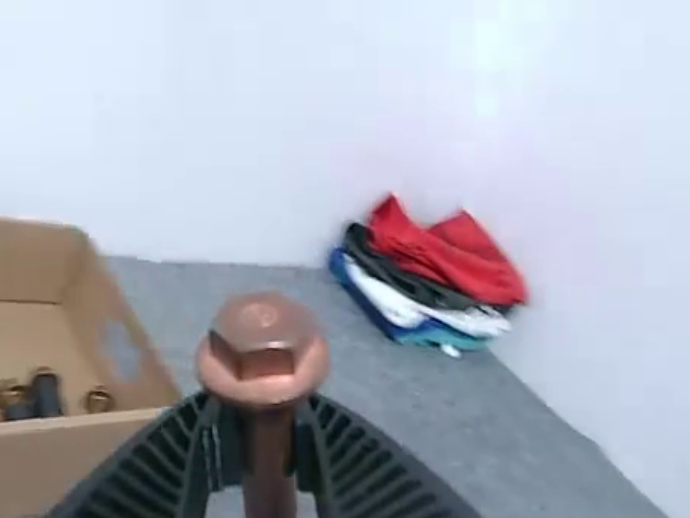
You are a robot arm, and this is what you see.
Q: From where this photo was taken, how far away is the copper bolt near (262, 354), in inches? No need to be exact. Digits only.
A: 4
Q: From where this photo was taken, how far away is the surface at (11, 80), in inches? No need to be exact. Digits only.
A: 18
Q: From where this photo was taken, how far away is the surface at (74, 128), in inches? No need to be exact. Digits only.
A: 20
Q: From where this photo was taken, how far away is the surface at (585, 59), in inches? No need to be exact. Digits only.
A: 29
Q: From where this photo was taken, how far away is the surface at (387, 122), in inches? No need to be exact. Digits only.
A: 29
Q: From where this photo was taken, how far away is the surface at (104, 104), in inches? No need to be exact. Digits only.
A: 21
